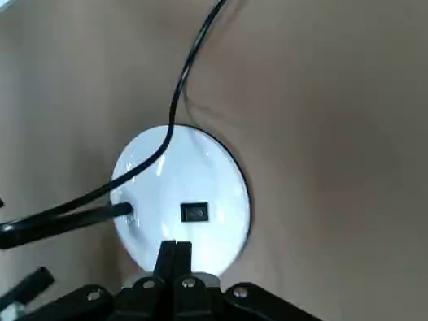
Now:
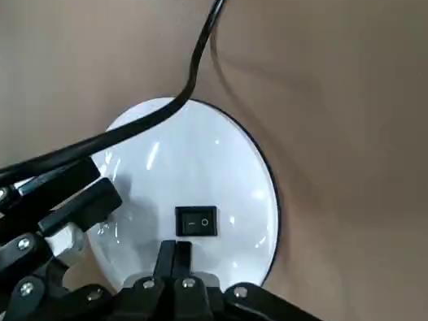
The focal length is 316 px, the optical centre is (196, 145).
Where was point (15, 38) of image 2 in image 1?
[34, 77]
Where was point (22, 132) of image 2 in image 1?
[45, 151]
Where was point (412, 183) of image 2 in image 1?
[304, 187]
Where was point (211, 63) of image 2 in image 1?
[184, 108]
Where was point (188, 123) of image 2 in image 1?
[170, 149]
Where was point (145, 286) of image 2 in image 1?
on the gripper
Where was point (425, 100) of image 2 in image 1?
[309, 138]
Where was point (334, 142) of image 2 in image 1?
[261, 162]
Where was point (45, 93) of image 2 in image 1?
[63, 121]
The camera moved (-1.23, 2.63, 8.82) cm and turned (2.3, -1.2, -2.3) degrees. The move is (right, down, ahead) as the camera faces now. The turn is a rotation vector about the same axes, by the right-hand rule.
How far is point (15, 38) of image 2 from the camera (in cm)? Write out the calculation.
In image 1: (34, 77)
Lens distortion: small
Without the rotation = (34, 77) rotated by (-2.3, 1.2, 2.3) degrees = (46, 85)
Shift in y = 85 − 38 = 47 px
Pixels from centre = 85 − 145 = -60 px
Depth = (focal length × move down − pixels from centre × move ahead) / shift = (316 × 2.63 − (-60) × 8.82) / 47 = (831.08 − (-529.2)) / 47 = 1360.28 / 47 = 28.9 cm
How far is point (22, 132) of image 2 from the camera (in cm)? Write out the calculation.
In image 1: (45, 151)
Lens distortion: small
Without the rotation = (45, 151) rotated by (-2.3, 1.2, 2.3) degrees = (53, 158)
Shift in x = 53 − 22 = 31 px
Pixels from centre = 53 − 196 = -143 px
Depth = (focal length × move right − pixels from centre × move ahead) / shift = (316 × (-1.23) − (-143) × 8.82) / 31 = (-388.68 − (-1261.26)) / 31 = 872.58 / 31 = 28.1 cm
